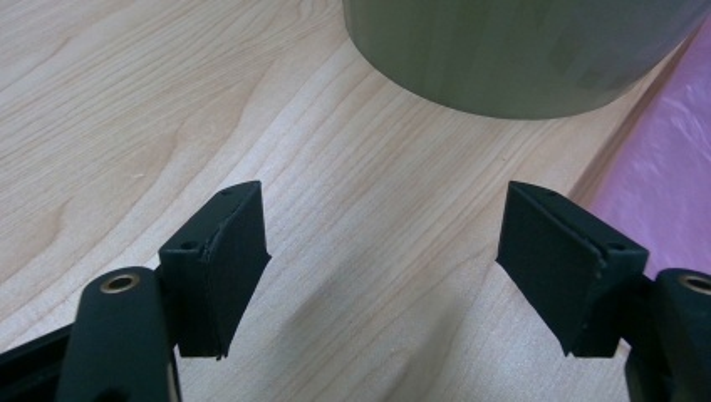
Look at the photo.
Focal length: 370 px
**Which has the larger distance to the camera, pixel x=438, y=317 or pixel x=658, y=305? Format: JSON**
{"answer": "pixel x=438, y=317"}

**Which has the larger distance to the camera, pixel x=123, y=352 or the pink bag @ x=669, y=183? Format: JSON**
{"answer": "pink bag @ x=669, y=183"}

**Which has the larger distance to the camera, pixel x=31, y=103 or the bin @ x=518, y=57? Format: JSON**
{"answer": "pixel x=31, y=103"}

